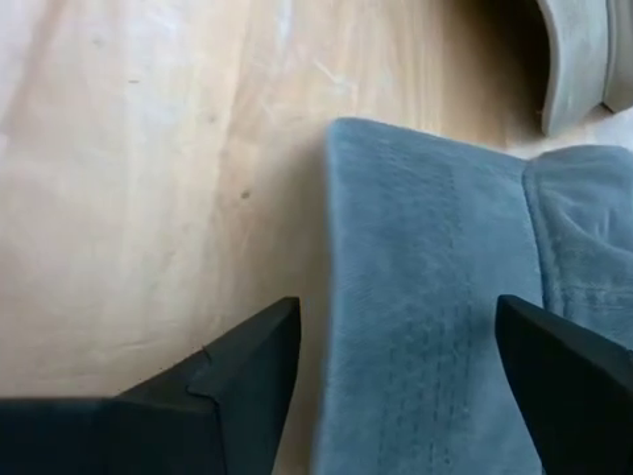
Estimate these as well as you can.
The gripper should point straight at the tan hat @ (625,44). How far must it move in each in-plane direction?

Right by 14.8 cm / up by 7.6 cm.

What's the along-axis gap between the gripper tips and the tan hat @ (625,44)?

17.8 cm.

